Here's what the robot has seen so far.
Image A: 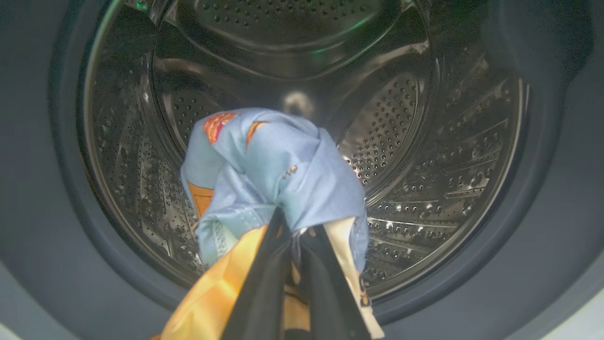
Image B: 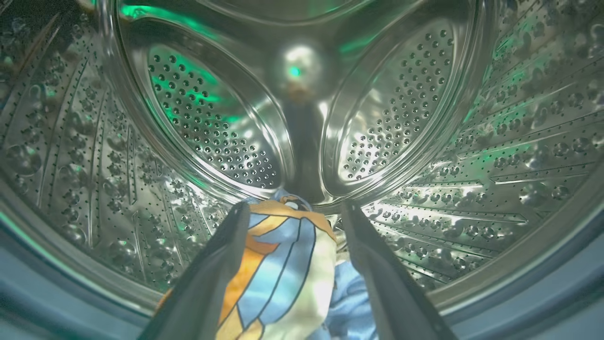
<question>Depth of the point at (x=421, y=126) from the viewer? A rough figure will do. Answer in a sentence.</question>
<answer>I'd say 38 cm.</answer>
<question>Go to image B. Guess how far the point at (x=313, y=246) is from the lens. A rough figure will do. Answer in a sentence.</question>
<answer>It's 15 cm away.</answer>
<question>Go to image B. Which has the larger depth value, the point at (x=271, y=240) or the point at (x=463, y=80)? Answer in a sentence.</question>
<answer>The point at (x=463, y=80) sits farther back.</answer>
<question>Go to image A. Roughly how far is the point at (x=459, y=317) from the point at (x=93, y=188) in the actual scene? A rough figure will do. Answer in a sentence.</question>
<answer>That's roughly 28 cm.</answer>
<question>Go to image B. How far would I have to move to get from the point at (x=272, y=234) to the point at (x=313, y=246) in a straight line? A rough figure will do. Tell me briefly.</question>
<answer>Looks like 3 cm.</answer>
